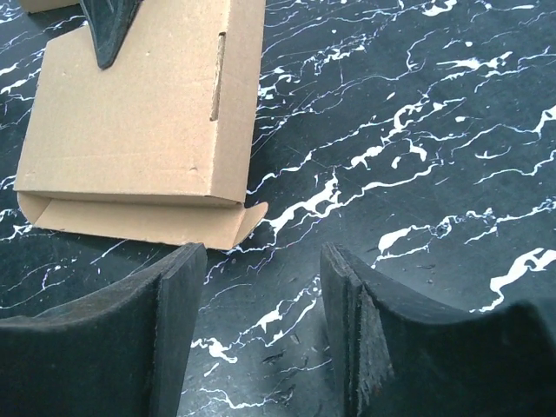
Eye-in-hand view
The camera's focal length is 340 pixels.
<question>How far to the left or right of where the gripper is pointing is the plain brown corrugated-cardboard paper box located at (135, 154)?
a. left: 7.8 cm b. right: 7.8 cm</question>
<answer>a. left: 7.8 cm</answer>
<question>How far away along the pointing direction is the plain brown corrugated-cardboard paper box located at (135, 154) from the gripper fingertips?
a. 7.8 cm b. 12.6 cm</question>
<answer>a. 7.8 cm</answer>
